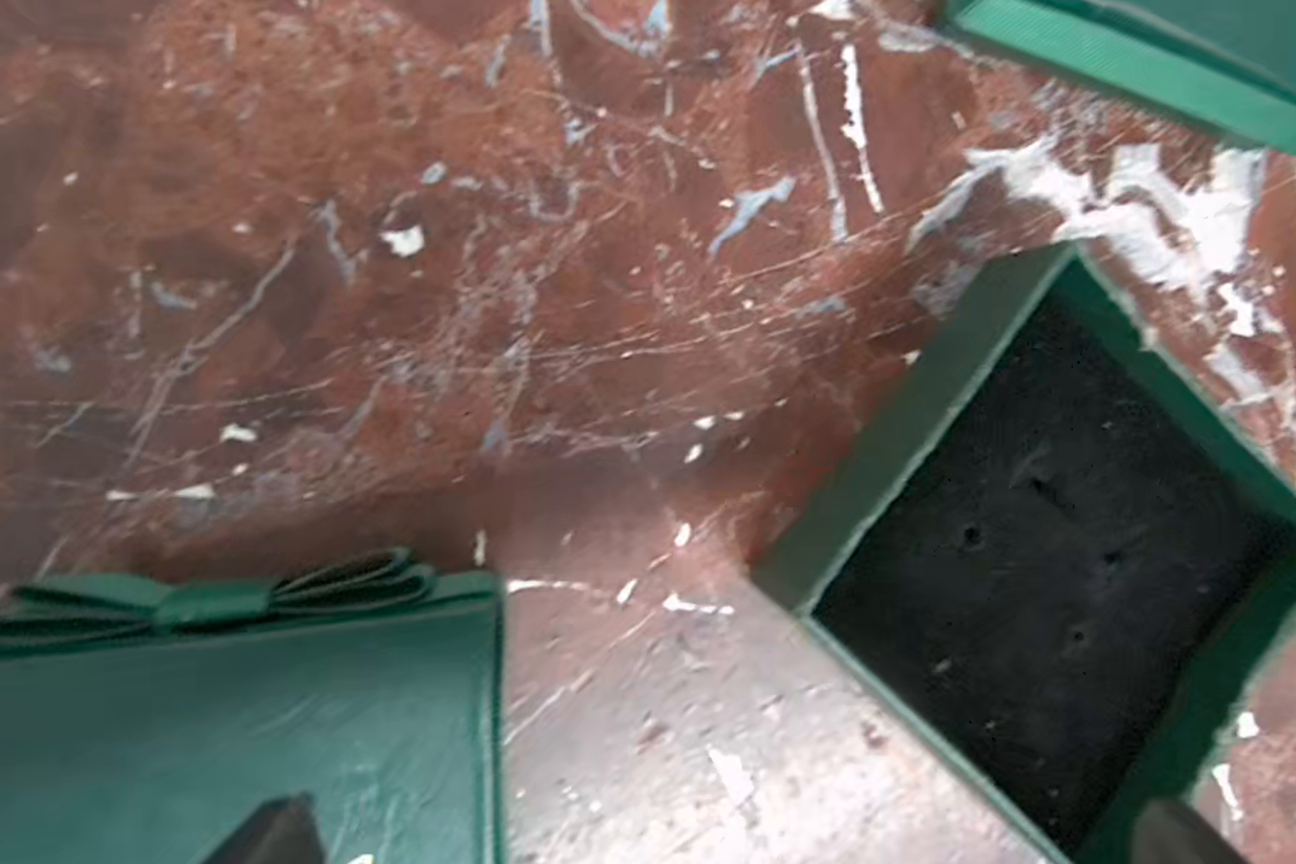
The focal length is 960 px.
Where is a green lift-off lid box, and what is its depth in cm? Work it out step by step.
Pixel: (1045, 560)
Opposite edges: (915, 732), (1216, 416)
Span in the image = √((1216 − 915)² + (732 − 416)²) = 436 px
Physical span ≈ 8.1 cm
Depth = focal length × physical span ÷ span in the image = 960 × 8.1 ÷ 436 = 17.8 cm
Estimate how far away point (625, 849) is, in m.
0.180
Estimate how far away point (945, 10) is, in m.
0.205
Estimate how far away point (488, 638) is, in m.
0.156
